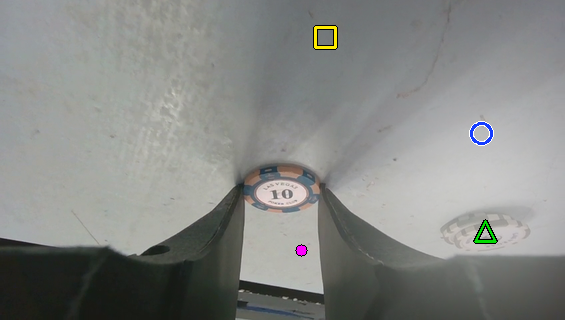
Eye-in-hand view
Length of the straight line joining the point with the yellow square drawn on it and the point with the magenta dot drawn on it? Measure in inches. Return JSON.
{"estimate_in": 6.6}
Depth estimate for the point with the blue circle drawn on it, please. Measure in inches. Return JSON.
{"estimate_in": 4.6}
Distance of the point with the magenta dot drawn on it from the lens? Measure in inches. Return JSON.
{"estimate_in": 8.5}
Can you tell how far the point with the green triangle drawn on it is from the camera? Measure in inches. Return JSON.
{"estimate_in": 6.5}
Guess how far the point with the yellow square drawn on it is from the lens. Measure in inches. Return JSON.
{"estimate_in": 3.3}
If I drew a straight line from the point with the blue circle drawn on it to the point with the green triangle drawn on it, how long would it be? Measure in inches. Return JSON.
{"estimate_in": 3.1}
